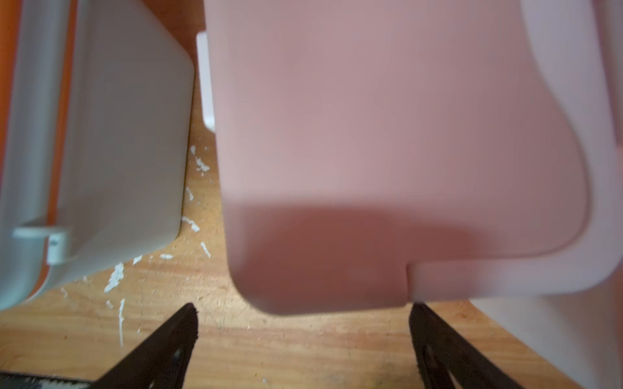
Relative to the camera, pixel x=433, y=94 sits at a depth of eight centimetres.
The distance between the lens and pixel x=349, y=335 is twenty-three centimetres.
In this image, the depth of pixel x=183, y=365 is roughly eight centimetres.
A straight line from pixel x=174, y=300 to pixel x=433, y=94 would be thirty centimetres long.
Measured from the camera, pixel x=241, y=29 is eight centimetres away.
